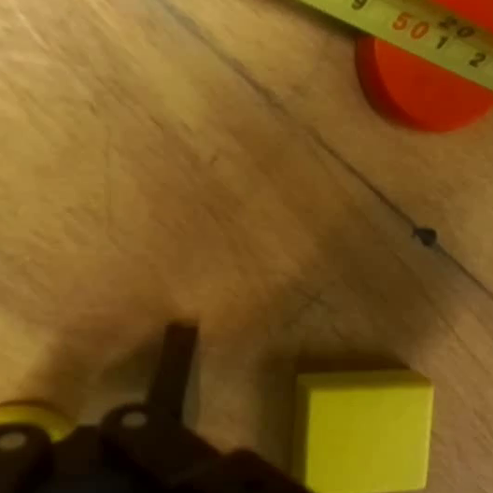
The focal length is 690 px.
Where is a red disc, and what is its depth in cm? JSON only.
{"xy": [435, 90], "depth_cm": 15.3}
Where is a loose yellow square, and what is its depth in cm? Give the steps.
Pixel: (368, 434)
Edge pixels: (294, 424), (431, 427)
Span in pixels = √((431 - 294)² + (427 - 424)²) = 137 px
True span ≈ 3.3 cm
Depth = focal length · true span / span in pixels = 690 · 3.3 / 137 = 16.6 cm
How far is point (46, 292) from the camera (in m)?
0.15
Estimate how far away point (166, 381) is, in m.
0.13
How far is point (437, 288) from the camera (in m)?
0.17
